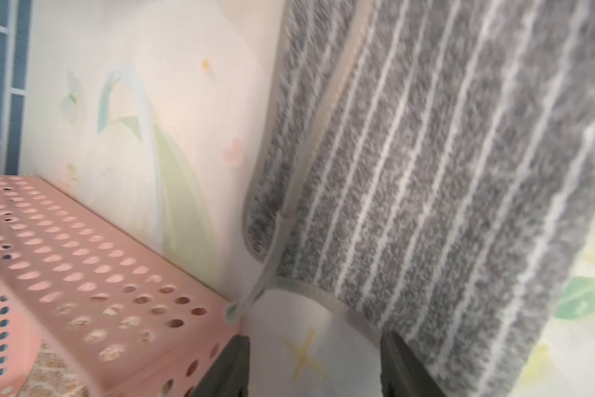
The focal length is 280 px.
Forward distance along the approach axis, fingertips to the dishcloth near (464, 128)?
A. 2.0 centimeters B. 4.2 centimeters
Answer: B
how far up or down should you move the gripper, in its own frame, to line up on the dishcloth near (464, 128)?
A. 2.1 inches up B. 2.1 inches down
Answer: A
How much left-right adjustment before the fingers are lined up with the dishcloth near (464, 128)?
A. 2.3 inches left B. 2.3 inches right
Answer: B
